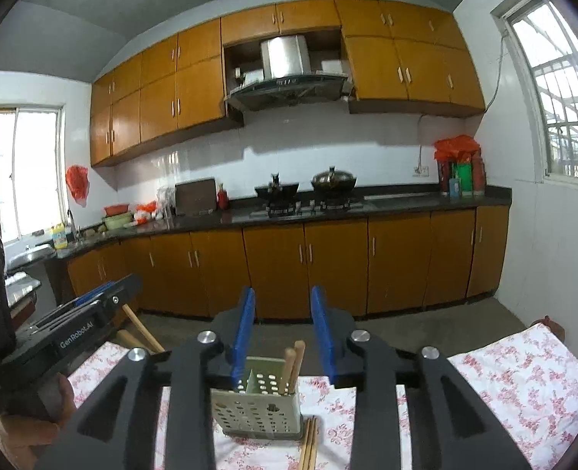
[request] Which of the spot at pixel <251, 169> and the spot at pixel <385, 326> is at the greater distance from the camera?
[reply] The more distant is the spot at pixel <251, 169>.
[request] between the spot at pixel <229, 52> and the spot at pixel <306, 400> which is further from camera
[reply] The spot at pixel <229, 52> is farther.
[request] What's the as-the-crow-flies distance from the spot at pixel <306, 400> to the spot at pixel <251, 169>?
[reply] I'd say 1.81 meters.
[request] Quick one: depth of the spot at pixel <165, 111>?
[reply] Depth: 1.49 meters.
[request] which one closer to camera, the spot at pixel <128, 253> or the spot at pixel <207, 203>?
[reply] I'd say the spot at pixel <128, 253>.
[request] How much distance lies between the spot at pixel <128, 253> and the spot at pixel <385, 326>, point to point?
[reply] Close to 2.03 meters.
